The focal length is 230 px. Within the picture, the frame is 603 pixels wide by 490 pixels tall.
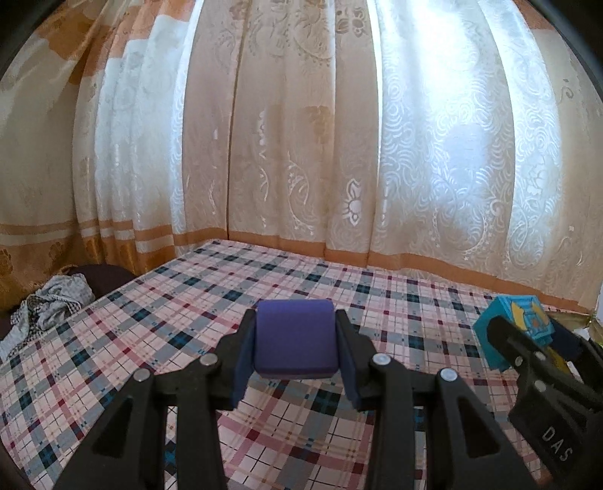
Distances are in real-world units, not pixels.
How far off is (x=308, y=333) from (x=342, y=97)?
1.233ft

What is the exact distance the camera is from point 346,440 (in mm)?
133

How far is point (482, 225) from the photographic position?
30.9 cm

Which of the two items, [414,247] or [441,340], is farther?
[414,247]

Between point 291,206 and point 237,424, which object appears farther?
point 291,206

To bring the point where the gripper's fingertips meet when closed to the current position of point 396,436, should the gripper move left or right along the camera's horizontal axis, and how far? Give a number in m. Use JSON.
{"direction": "right", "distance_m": 0.026}

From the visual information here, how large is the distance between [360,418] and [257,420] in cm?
8.4

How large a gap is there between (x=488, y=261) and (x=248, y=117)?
0.546 m

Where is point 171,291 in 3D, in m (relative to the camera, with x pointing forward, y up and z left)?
(0.312, -0.050, 0.187)

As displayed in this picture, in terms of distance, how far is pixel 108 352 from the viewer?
178 mm

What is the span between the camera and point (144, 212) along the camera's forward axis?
0.517m

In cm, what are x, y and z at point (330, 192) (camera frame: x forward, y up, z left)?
(40.0, 11.7, -6.4)

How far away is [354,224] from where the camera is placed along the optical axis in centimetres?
40.4

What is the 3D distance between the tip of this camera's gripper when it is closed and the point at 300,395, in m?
0.097

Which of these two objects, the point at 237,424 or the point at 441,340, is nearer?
the point at 237,424

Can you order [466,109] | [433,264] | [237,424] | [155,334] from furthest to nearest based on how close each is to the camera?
[433,264], [466,109], [155,334], [237,424]

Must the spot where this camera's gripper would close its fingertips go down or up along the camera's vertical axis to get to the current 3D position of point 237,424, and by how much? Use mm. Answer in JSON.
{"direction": "down", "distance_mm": 96}

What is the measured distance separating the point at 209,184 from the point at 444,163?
48.0cm

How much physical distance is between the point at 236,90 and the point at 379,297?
0.474 m

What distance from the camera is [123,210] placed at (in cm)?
59.2

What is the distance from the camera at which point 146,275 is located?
344 millimetres

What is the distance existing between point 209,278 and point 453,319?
0.387 metres

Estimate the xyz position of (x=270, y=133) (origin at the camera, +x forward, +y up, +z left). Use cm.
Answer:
(39.4, 23.8, 4.8)

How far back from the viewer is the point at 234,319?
0.879 feet

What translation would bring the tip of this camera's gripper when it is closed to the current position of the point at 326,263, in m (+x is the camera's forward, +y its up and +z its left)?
(0.304, 0.025, -0.059)

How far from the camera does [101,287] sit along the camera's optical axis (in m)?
0.535

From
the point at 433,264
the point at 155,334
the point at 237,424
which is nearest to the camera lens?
the point at 237,424
